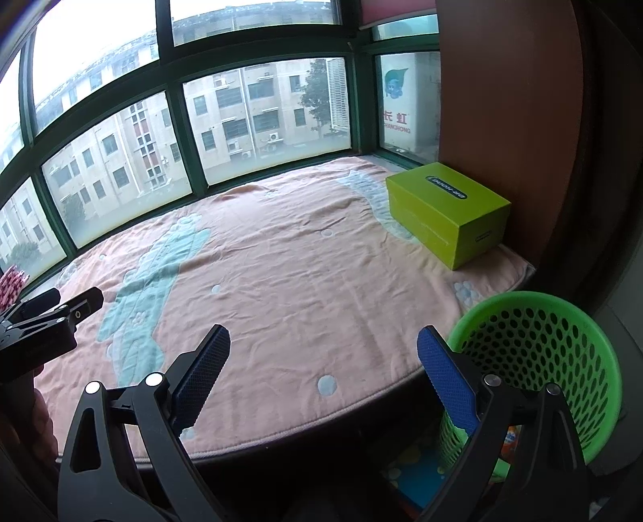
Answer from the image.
Can you tell me which is farther away, the spot at pixel <114, 308> or the spot at pixel <276, 89>?

I'd go with the spot at pixel <276, 89>.

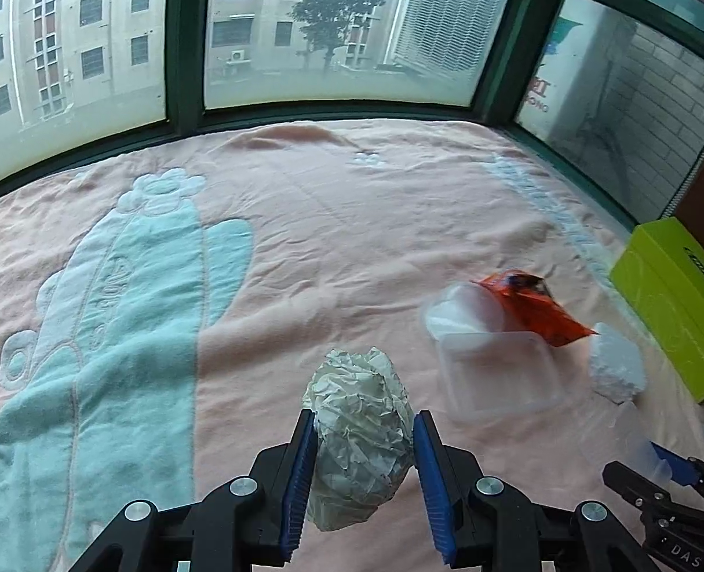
Can you tell me which is farther away, the spot at pixel <356, 257> or the spot at pixel <542, 443>?

I'd go with the spot at pixel <356, 257>.

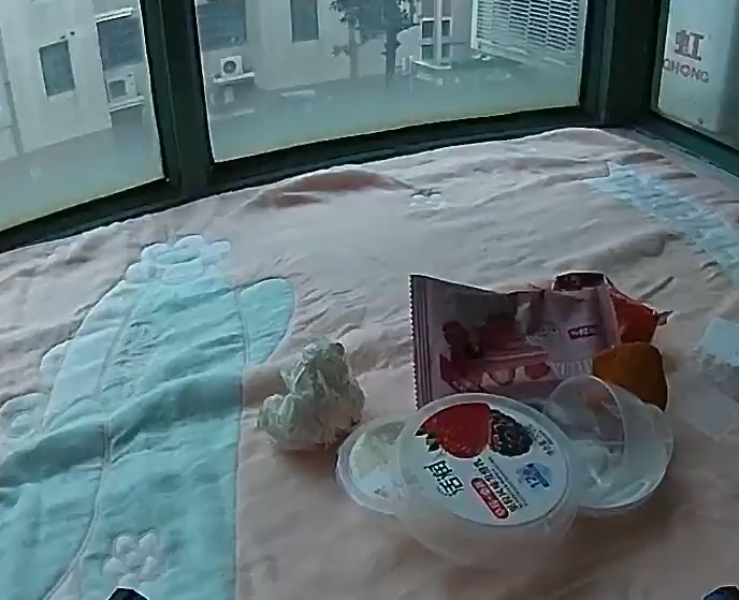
Can you tell me which is farther away, the spot at pixel <602, 92> or the spot at pixel <491, 401>?

I'd go with the spot at pixel <602, 92>.

